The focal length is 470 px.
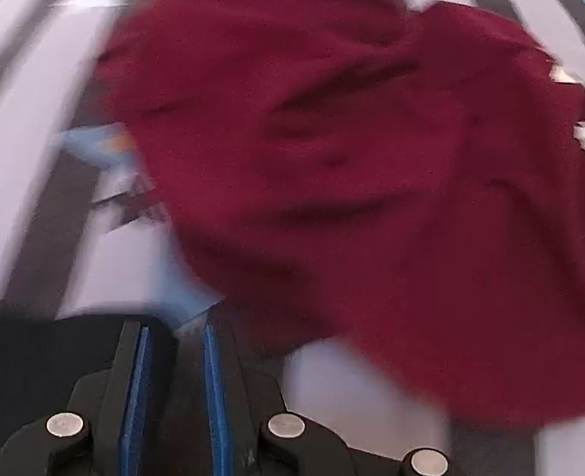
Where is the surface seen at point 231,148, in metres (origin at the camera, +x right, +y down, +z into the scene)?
(-0.024, -0.036, 0.184)

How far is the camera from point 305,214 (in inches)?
6.43

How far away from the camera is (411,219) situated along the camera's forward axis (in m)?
0.163

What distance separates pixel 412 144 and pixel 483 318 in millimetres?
71

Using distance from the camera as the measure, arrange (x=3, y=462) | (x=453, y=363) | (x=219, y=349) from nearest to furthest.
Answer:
(x=3, y=462), (x=219, y=349), (x=453, y=363)

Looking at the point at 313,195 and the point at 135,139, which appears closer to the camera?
the point at 313,195

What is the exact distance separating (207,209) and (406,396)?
0.348 ft

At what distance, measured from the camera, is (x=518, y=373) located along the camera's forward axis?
159 mm

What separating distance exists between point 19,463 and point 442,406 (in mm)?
152

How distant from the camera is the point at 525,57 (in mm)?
215

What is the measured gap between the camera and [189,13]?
0.682 ft

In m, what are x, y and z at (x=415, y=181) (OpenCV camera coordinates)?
(0.046, -0.020, 0.169)

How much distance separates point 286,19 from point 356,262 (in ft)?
0.391

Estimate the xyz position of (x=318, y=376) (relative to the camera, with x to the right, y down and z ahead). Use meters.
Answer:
(0.012, 0.053, 0.176)

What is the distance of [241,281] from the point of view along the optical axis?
0.181 meters

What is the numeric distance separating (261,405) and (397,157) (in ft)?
0.380

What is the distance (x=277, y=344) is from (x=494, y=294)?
0.086m

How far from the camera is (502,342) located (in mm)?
160

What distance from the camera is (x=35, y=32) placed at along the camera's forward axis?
32.4 cm

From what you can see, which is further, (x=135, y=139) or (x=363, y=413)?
(x=135, y=139)

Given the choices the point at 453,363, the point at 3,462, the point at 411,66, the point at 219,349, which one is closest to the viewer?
the point at 3,462

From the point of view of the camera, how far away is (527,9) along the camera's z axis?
1.119ft
